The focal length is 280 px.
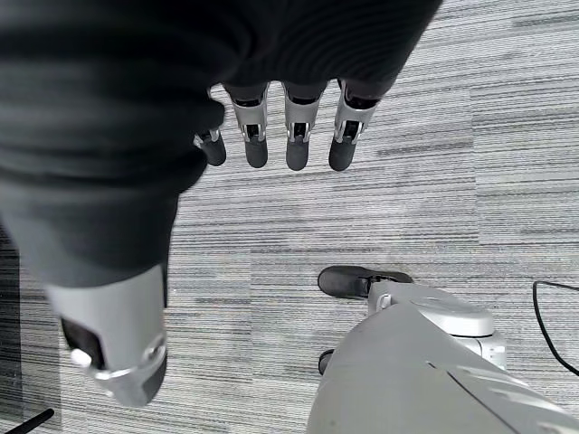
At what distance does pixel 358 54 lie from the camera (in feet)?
0.24

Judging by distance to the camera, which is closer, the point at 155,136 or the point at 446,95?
the point at 155,136

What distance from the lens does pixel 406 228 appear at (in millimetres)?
562

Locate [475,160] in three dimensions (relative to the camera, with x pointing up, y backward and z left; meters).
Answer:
(0.136, -0.542, -0.381)

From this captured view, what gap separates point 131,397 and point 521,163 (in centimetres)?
69.4

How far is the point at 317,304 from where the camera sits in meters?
0.59

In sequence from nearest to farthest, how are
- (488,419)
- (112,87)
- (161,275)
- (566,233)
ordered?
(112,87), (161,275), (488,419), (566,233)

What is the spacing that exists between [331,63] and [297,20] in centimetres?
1.8

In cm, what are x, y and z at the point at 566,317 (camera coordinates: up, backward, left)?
(-15.7, -51.0, -53.1)

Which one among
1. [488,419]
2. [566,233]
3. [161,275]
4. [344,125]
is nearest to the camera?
[161,275]

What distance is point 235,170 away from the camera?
627mm

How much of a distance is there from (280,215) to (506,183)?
1.418 feet

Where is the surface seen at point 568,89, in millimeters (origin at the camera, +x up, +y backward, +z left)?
(263, -511, -542)

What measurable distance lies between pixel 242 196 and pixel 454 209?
1.402 feet

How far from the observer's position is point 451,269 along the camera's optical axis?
548mm

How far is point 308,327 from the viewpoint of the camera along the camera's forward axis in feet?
1.95

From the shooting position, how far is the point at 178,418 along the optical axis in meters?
0.66

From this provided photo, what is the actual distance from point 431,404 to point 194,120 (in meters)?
0.12

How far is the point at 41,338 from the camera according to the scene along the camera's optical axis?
2.465 ft

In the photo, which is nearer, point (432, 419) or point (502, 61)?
point (432, 419)

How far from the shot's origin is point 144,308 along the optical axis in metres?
0.07

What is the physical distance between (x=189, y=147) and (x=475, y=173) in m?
0.63

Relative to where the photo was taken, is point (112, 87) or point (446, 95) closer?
point (112, 87)
